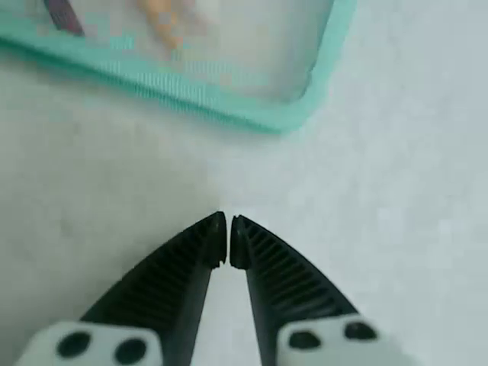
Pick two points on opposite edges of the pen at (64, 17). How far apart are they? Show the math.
True span ≈ 1.0 cm
Opposite edges: (53, 23), (74, 12)
Apparent span = √((74 - 53)² + (23 - 12)²) = 24 px
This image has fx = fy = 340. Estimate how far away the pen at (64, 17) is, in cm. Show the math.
Distance = focal length · true span / apparent span = 340 · 1.0 / 24 = 14.2 cm
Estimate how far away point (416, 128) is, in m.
0.170
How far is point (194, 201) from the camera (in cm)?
15.0
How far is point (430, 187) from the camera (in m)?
0.168
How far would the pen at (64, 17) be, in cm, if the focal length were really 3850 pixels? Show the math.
Distance = focal length · true span / apparent span = 3850 · 1.0 / 24 = 160.4 cm
